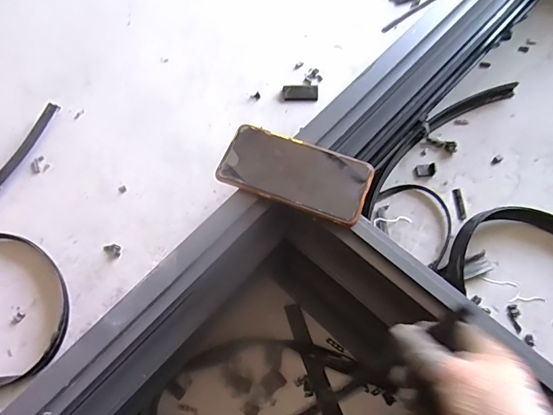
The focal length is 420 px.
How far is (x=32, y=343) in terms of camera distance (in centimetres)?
61.7

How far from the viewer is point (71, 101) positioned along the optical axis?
2.588 ft

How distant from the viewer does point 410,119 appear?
66.5cm

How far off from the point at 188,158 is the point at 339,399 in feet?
1.499

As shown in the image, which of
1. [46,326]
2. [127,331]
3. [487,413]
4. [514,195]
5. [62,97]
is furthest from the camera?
[62,97]

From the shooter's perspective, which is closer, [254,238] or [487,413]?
[487,413]

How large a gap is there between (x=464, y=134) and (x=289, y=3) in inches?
18.39

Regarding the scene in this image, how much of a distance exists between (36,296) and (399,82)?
619 millimetres

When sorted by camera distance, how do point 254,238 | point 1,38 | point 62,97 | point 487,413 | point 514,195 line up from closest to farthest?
point 487,413 → point 254,238 → point 514,195 → point 62,97 → point 1,38

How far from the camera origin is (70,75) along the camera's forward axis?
2.667 feet

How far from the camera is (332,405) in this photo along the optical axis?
573mm

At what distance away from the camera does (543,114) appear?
30.85 inches

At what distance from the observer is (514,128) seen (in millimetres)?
773

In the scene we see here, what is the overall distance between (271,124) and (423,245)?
342 millimetres

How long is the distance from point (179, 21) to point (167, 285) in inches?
26.14

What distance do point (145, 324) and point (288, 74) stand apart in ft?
1.900

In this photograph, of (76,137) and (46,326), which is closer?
(46,326)

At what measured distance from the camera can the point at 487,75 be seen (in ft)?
2.707

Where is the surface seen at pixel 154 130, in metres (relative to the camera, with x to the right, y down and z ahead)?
(-0.222, -0.140, 0.764)

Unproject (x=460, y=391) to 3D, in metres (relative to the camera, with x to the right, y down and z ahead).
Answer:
(0.113, 0.113, 0.260)

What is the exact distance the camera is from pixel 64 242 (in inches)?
26.58

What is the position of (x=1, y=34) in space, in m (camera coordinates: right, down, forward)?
(-0.607, -0.382, 0.918)

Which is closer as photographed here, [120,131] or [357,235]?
[357,235]
